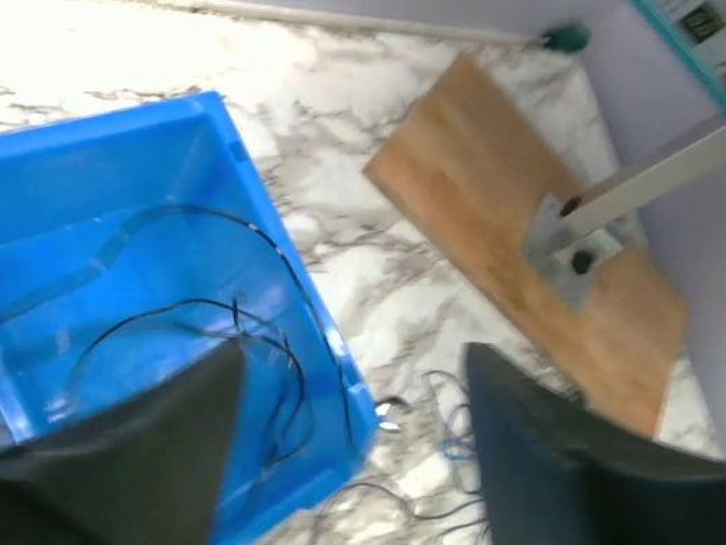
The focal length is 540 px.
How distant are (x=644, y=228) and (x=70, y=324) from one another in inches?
27.00

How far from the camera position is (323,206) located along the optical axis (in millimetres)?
452

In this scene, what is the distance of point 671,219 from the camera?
68.5 centimetres

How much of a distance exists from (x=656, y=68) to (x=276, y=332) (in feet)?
2.01

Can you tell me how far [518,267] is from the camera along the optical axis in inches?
21.15

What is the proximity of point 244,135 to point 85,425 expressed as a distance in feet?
1.22

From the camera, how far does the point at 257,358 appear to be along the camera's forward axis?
37.8 cm

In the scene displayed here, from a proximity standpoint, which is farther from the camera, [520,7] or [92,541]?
[520,7]

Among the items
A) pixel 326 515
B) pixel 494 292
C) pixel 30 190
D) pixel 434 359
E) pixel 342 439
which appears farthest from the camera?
pixel 494 292

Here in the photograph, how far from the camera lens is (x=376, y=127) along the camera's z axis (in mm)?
508

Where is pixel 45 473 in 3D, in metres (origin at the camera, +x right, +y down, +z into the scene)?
(-0.036, 0.023, 0.061)

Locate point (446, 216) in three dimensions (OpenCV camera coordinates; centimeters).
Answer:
(7.9, -5.3, 50.4)

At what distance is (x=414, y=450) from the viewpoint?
17.03 inches

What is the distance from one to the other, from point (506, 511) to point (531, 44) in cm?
69.8

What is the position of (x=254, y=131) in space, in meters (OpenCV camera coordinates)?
(-0.087, -0.114, 0.439)

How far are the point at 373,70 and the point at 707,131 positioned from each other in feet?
0.97

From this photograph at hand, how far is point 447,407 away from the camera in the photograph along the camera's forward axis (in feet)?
1.51

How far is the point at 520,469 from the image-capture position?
9.3cm

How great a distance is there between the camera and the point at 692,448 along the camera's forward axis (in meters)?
0.63

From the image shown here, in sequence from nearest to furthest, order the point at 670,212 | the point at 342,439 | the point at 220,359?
the point at 220,359, the point at 342,439, the point at 670,212

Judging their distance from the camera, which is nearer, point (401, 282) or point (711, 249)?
point (401, 282)

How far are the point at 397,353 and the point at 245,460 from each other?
6.04 inches

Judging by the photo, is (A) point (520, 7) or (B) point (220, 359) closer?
(B) point (220, 359)
